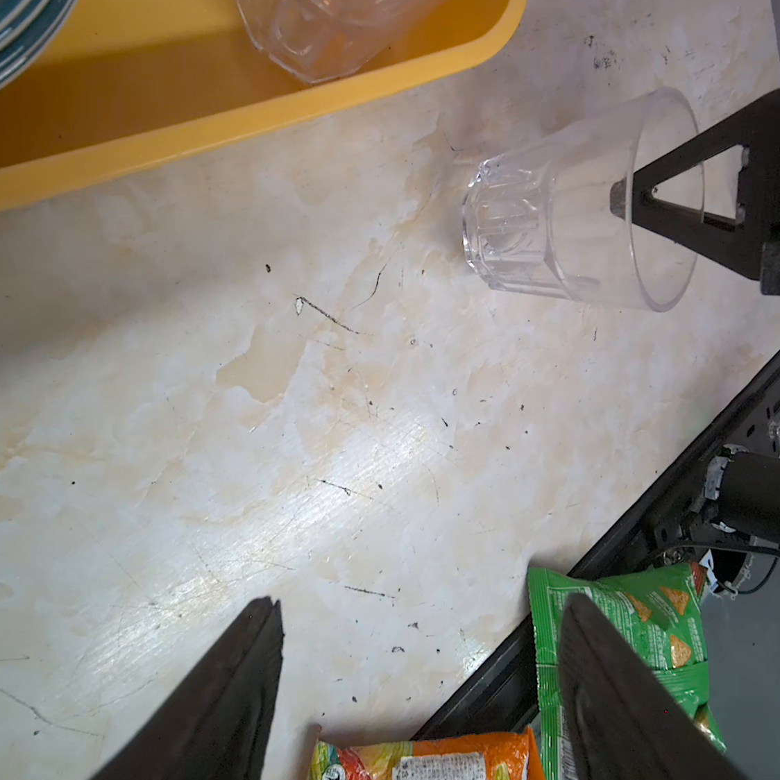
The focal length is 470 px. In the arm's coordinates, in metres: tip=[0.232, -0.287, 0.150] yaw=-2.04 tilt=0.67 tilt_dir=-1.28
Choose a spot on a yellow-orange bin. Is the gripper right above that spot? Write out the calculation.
Yellow-orange bin: pixel (103, 151)
Spot straight below the gripper: (256, 472)
Error right in the picture ≈ -0.054 m
Error up in the picture ≈ 0.100 m
Picture right, in the arm's axes = (cos(yaw), sin(yaw)) = (cos(-2.04), sin(-2.04)) = (-0.452, -0.892)
Picture up, in the arm's axes = (-sin(yaw), cos(yaw)) = (0.892, -0.452)
Move = error right · picture right + error up · picture up = -0.054 · (-0.452, -0.892) + 0.100 · (0.892, -0.452) = (0.114, 0.003) m
Goal = tip + move = (0.232, -0.287) + (0.114, 0.003) = (0.346, -0.284) m
Length of the move = √(0.114² + 0.003²) = 0.114 m
Lined up (within 0.02 m)? 0.114 ≥ 0.02, so no
